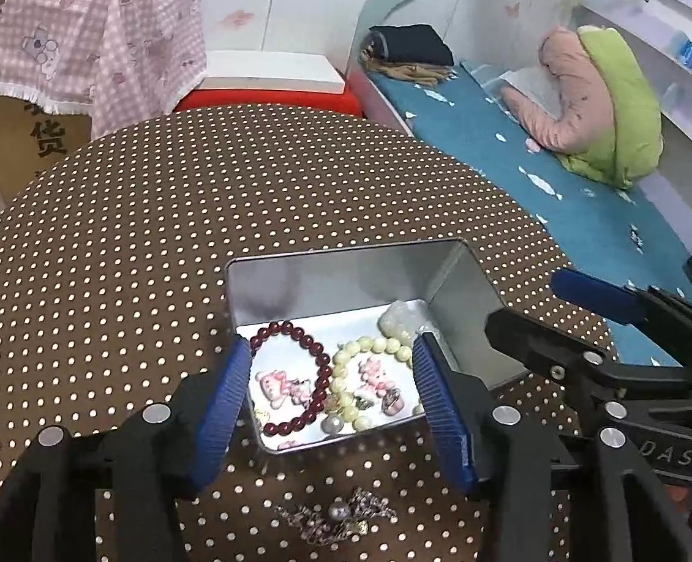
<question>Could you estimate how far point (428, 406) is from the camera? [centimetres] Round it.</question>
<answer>Approx. 10 cm.</answer>
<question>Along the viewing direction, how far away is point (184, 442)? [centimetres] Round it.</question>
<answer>Approx. 7 cm.</answer>
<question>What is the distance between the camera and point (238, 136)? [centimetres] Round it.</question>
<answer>Approx. 36 cm.</answer>
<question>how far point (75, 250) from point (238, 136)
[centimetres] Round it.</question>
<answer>Approx. 20 cm.</answer>
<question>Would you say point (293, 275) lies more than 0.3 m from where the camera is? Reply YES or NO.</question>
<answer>NO.</answer>
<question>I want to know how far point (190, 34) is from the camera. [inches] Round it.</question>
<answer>Approx. 38 in.</answer>
